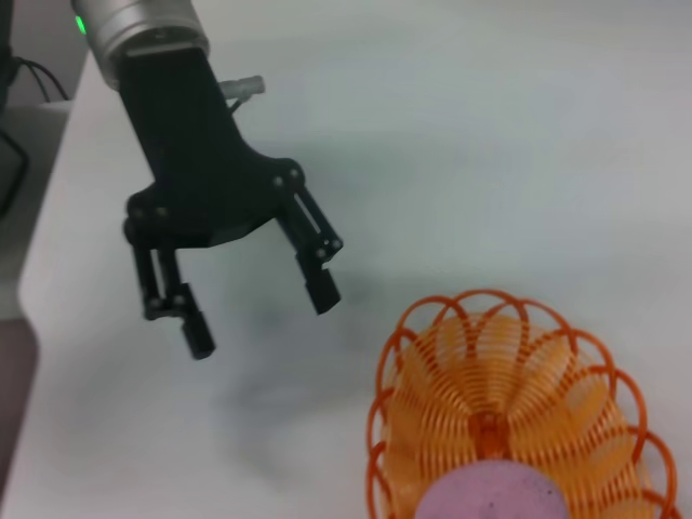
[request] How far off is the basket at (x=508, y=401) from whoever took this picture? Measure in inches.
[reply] 13.0
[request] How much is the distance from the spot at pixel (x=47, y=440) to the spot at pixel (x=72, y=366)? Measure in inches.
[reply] 1.8
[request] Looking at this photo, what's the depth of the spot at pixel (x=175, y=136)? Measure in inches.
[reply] 11.9
